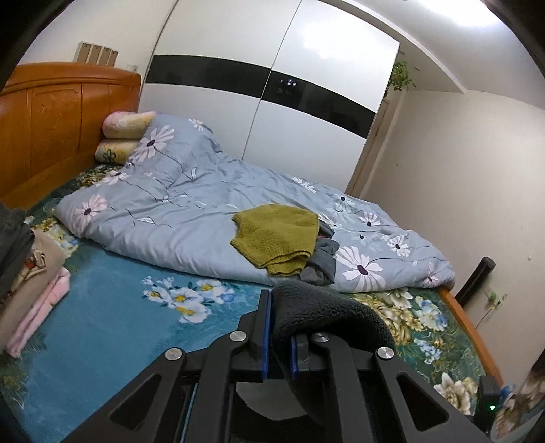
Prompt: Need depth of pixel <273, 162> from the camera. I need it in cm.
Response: 172.1 centimetres

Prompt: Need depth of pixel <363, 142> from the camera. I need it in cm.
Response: 169.4 centimetres

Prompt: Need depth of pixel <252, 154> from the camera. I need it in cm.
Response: 166.6 centimetres

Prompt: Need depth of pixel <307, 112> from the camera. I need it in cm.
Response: 151.0 centimetres

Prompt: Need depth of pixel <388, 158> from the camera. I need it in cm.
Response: 291.0 centimetres

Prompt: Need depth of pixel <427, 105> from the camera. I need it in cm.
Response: 193.2 centimetres

